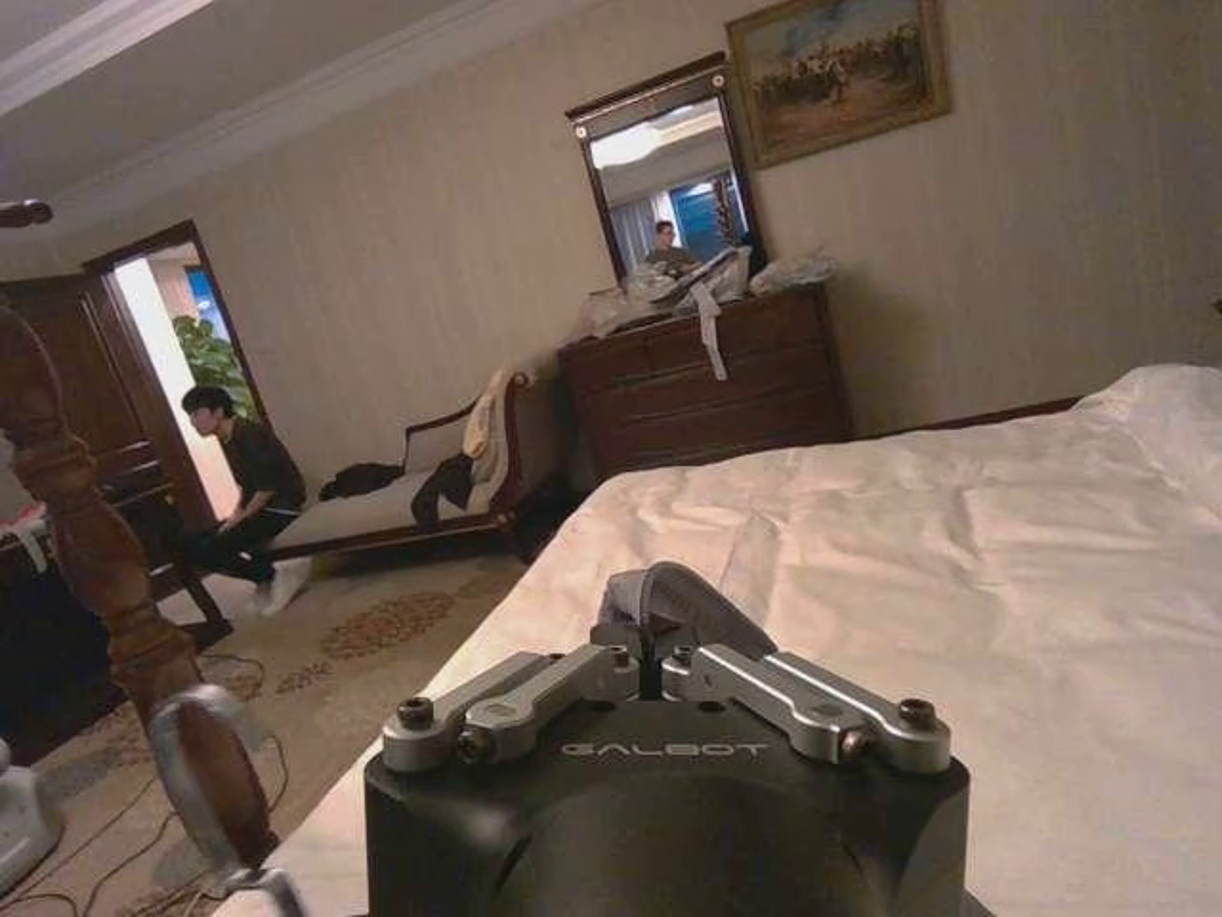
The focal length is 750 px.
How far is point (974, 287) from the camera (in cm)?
326.4
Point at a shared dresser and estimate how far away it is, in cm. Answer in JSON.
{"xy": [652, 402], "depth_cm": 332.0}
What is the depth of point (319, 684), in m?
2.77
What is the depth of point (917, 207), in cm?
323.5
